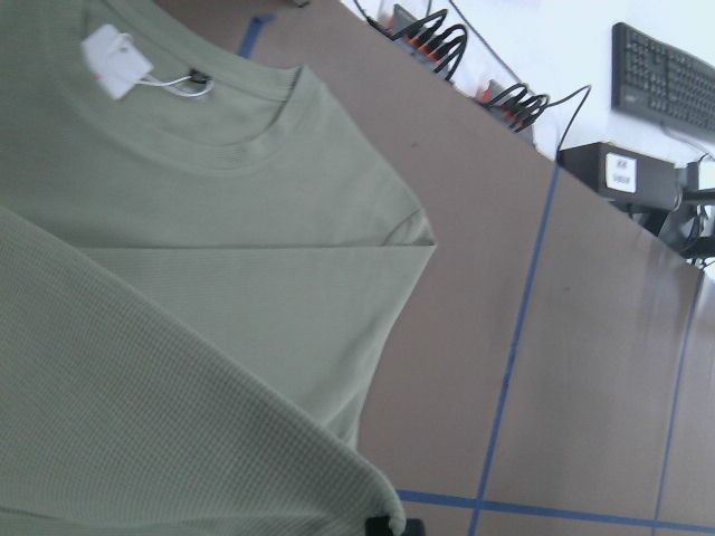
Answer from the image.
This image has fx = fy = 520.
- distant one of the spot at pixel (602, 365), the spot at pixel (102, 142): the spot at pixel (602, 365)
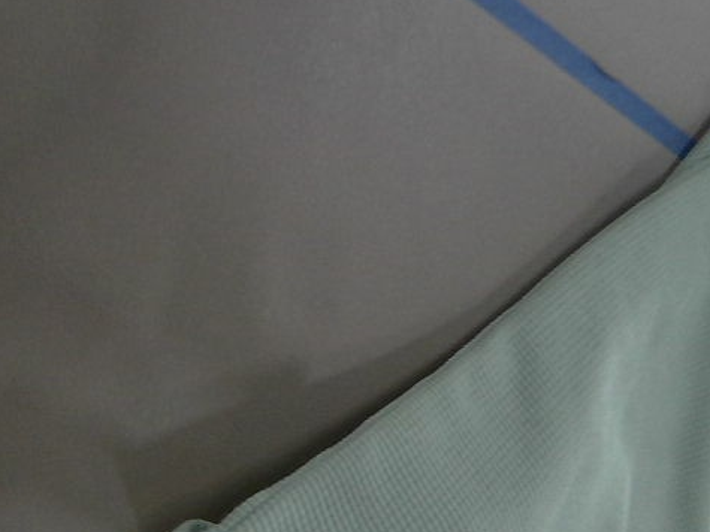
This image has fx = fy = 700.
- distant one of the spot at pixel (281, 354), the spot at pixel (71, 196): the spot at pixel (281, 354)
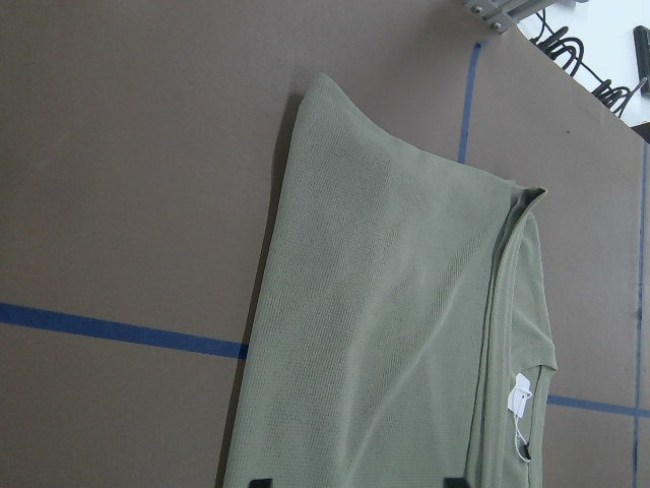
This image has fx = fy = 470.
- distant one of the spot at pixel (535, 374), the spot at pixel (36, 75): the spot at pixel (535, 374)
